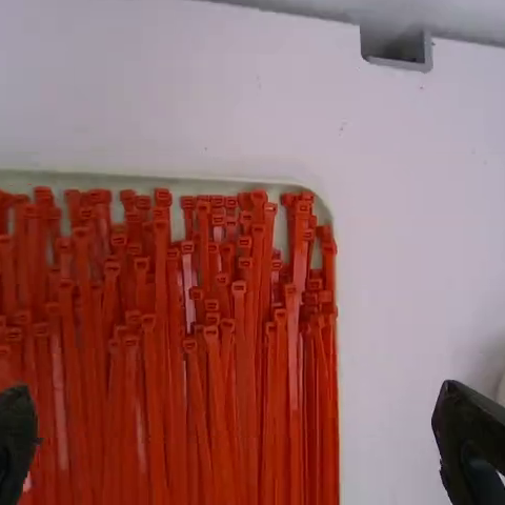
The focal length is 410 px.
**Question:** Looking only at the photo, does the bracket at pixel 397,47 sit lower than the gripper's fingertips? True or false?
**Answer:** False.

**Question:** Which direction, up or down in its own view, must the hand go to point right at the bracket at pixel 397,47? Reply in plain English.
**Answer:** That's a move up.

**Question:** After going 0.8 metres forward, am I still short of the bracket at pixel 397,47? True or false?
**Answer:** false

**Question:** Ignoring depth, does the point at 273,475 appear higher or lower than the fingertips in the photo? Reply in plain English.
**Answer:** In the photo, the point at 273,475 appears lower than the fingertips.

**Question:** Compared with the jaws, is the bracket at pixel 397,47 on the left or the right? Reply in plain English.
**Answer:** Right for the bracket at pixel 397,47.

